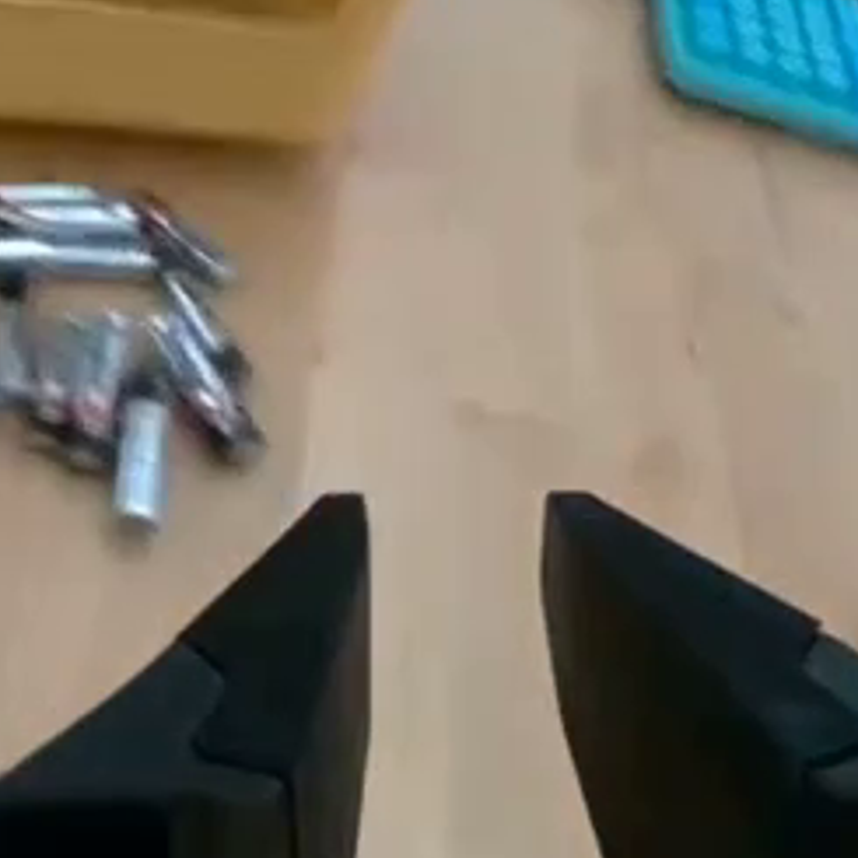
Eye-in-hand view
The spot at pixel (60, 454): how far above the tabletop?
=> ~0.000 metres
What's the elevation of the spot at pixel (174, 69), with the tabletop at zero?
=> ~0.041 metres
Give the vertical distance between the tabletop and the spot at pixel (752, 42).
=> ~0.029 metres
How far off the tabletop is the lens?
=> ~0.268 metres
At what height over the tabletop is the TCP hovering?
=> ~0.178 metres
